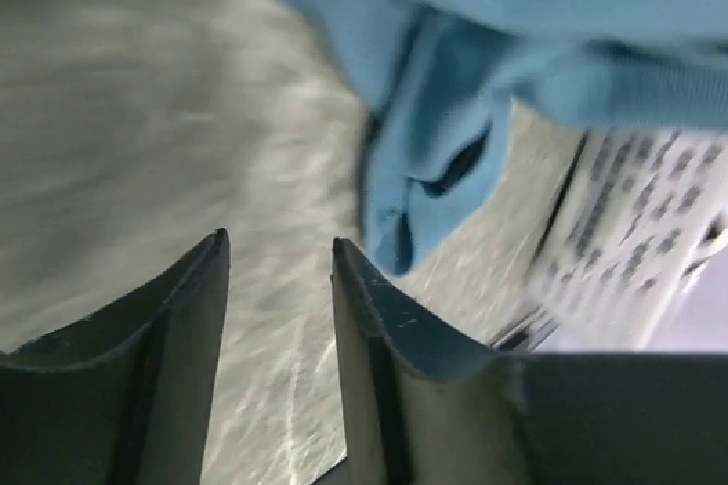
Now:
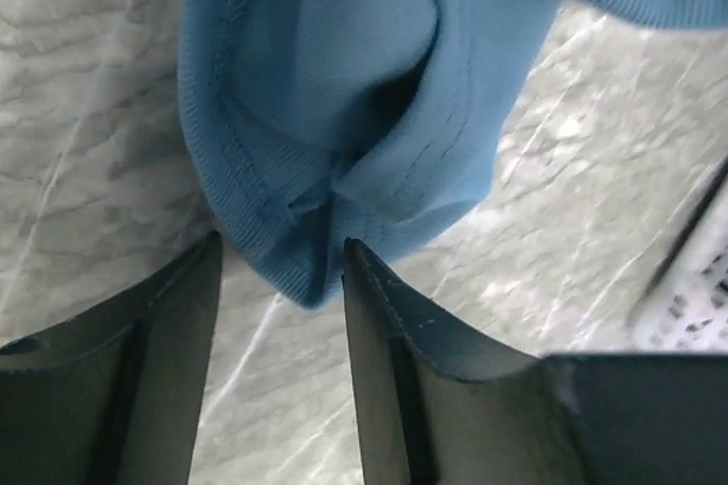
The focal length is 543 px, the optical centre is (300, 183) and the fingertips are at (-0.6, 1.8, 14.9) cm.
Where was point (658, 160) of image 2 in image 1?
[538, 171]
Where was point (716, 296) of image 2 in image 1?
[578, 251]
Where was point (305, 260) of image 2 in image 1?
[395, 246]
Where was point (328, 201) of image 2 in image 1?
[405, 212]
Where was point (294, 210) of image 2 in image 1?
[390, 216]
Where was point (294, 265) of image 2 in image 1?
[390, 250]
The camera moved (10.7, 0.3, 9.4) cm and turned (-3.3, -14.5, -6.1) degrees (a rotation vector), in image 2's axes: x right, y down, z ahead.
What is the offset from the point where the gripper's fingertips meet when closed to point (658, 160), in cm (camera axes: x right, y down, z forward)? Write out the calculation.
Match in image 1: (538, 171)
Lens distortion: small
Without the rotation = (538, 171) rotated by (3.3, 14.5, 6.1) degrees = (729, 173)
Shift in x = 729 - 658 = 71 px
Pixels from centre = 729 - 300 = 429 px
Depth = (focal length * move right - pixels from centre * move ahead) / shift = (543 * 10.7 - 429 * 9.4) / 71 = (5810.1 - 4032.6) / 71 = 1777.5 / 71 = 25.0 cm
Right of the camera: about 16.7 cm
Down from the camera: about -1.0 cm
Offset = (right, down, depth) - fingertips = (16.7, -1.0, 25.0) - (-0.6, 1.8, 14.9) = (17.3, -2.8, 10.1) cm
Between the fingers? no
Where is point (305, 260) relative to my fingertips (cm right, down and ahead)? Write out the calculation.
Match in image 1: (395, 246)
Lens distortion: small
Without the rotation = (395, 246) rotated by (3.3, 14.5, 6.1) degrees = (539, 236)
Shift in x = 539 - 305 = 234 px
Pixels from centre = 539 - 300 = 239 px
Depth = (focal length * move right - pixels from centre * move ahead) / shift = (543 * 10.7 - 239 * 9.4) / 234 = (5810.1 - 2246.6) / 234 = 3563.5 / 234 = 15.2 cm
Right of the camera = (x - centre x) * depth / focal length = (305 - 300) * 15.2 / 543 = 0.1 cm
Down from the camera = (y - centre y) * depth / focal length = (260 - 183) * 15.2 / 543 = 2.2 cm
Offset = (right, down, depth) - fingertips = (0.1, 2.2, 15.2) - (-0.6, 1.8, 14.9) = (0.7, 0.4, 0.3) cm
Between the fingers? yes
